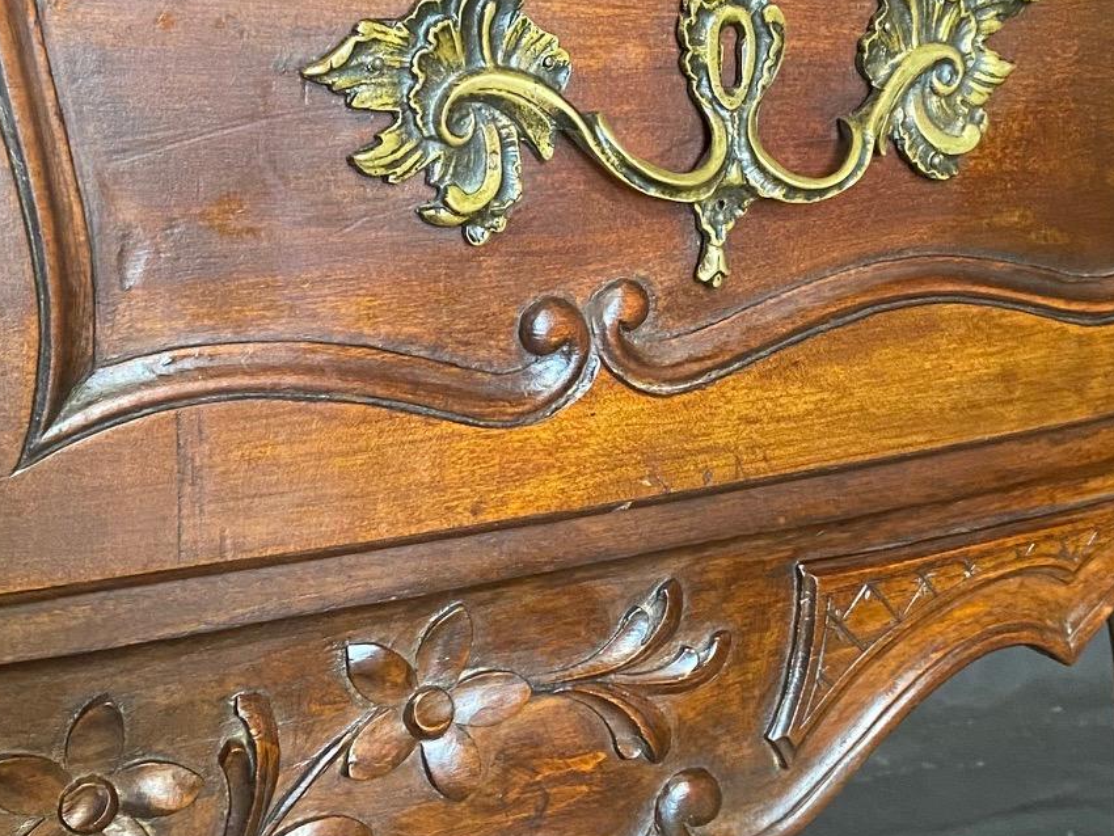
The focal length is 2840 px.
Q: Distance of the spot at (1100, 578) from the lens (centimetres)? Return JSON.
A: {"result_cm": 86.0}
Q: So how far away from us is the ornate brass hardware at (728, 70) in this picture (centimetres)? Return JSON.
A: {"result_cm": 72.6}
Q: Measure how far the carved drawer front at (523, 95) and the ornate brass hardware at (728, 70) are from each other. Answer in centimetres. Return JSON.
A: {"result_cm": 6.3}
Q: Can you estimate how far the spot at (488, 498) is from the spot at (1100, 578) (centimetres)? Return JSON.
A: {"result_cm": 23.4}
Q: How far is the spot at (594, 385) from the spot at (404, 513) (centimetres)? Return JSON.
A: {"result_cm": 5.9}
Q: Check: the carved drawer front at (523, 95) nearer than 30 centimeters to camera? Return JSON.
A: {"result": false}
